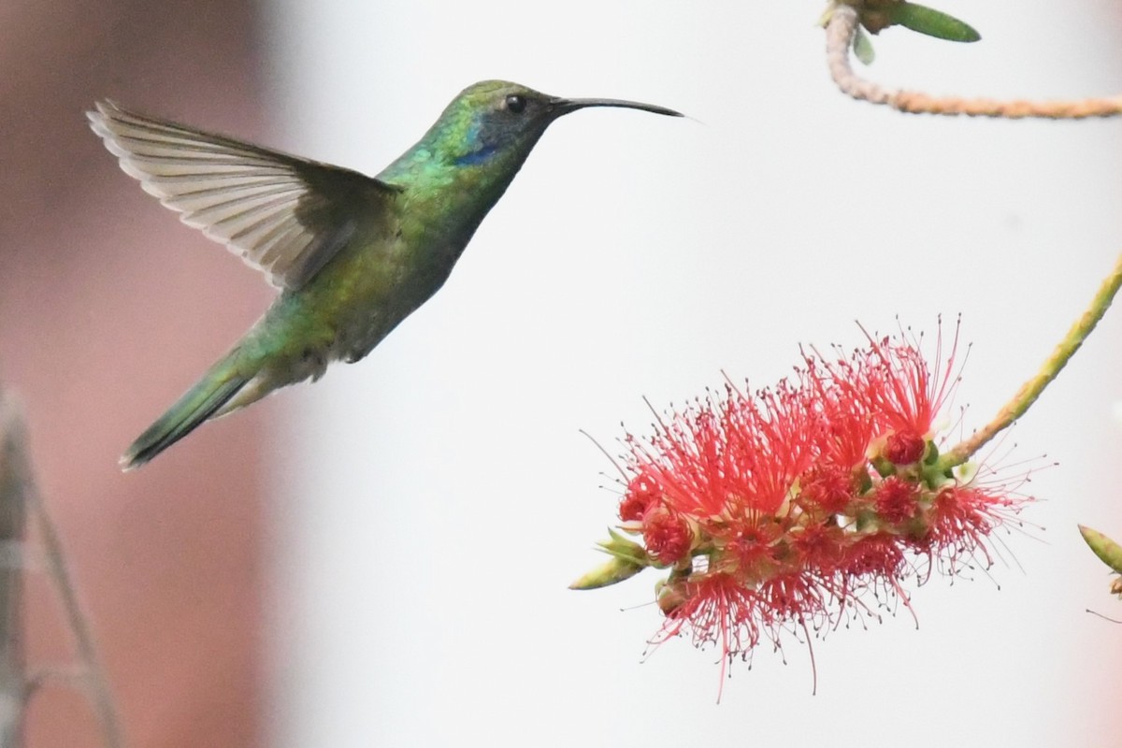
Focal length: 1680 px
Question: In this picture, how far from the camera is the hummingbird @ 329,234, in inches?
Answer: 11.4 inches

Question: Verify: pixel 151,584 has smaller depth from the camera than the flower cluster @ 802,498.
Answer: No

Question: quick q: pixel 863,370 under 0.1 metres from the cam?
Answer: No

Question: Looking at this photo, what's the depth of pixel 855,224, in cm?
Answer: 37.2 centimetres

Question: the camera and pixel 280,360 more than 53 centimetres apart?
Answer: No

